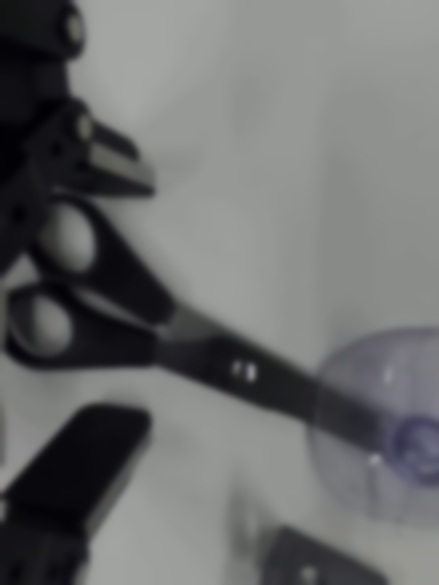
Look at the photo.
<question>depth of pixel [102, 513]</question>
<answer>Its depth is about 0.137 m.</answer>
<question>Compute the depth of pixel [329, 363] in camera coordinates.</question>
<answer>0.145 m.</answer>
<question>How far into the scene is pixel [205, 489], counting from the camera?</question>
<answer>Depth: 0.161 m.</answer>
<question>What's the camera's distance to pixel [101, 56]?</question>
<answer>Maybe 0.152 m.</answer>
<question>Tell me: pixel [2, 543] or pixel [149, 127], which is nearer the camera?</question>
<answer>Pixel [2, 543] is in front.</answer>
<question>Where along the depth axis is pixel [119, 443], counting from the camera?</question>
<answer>I'd estimate 0.148 m.</answer>
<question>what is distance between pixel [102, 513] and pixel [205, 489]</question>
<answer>About 0.033 m, straight-line.</answer>
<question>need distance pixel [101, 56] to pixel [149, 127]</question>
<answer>My estimate is 0.026 m.</answer>
